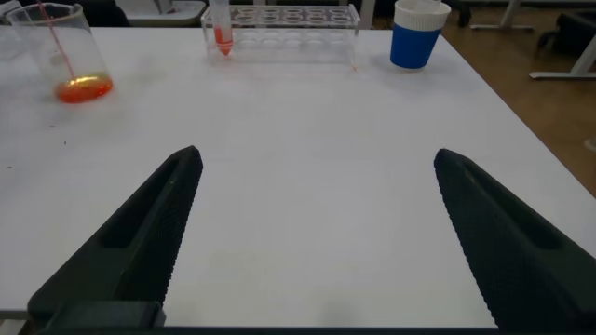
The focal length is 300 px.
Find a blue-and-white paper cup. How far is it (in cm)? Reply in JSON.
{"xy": [419, 26], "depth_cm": 42.7}
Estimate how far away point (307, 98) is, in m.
0.429
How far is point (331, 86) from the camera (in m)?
0.453
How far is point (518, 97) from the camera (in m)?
1.835
